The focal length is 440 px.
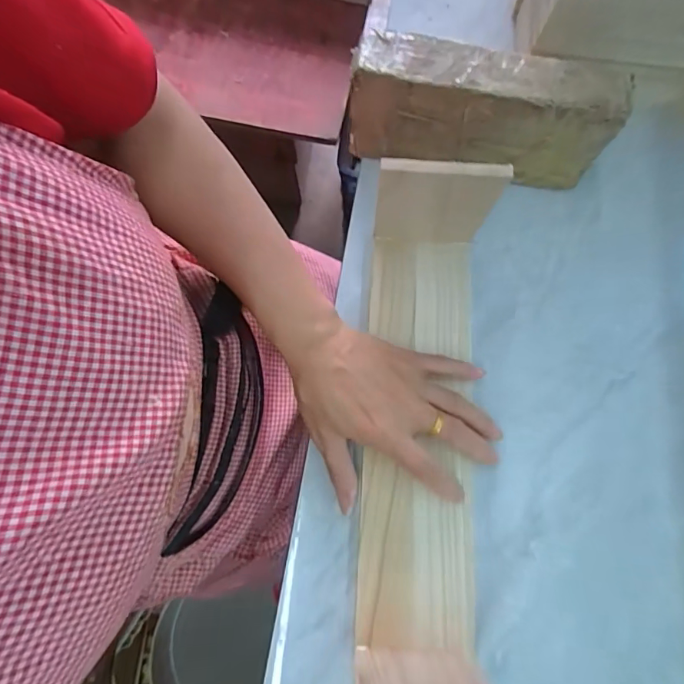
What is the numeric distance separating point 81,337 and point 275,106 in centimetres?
64.0

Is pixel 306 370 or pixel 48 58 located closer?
pixel 48 58

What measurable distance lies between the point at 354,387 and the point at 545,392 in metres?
0.17

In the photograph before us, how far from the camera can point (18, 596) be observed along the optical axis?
174mm

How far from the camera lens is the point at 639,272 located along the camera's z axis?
400mm

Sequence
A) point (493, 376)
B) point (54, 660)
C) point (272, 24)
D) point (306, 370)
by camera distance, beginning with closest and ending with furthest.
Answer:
point (54, 660), point (306, 370), point (493, 376), point (272, 24)

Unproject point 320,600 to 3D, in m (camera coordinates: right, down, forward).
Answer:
(-0.016, 0.196, 0.346)

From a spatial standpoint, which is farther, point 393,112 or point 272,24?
point 272,24

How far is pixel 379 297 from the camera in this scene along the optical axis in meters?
0.40

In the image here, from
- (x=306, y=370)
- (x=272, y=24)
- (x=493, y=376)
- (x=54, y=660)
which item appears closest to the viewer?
(x=54, y=660)

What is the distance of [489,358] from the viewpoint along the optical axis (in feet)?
1.25

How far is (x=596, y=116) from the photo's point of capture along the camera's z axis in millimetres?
316

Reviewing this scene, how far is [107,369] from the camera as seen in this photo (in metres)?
0.19

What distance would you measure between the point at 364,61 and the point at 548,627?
1.453 feet

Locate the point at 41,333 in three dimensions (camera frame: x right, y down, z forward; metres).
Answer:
(-0.113, -0.004, 0.172)

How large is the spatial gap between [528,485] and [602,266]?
0.21m

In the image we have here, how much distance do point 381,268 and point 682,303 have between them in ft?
0.90

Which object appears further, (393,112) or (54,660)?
(393,112)

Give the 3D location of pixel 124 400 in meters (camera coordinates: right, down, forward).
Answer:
(-0.095, 0.025, 0.198)

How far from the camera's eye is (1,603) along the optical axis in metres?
0.17

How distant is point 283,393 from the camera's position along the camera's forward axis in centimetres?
41.5

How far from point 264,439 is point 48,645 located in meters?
0.21

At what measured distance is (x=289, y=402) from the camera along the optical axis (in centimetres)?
41.6
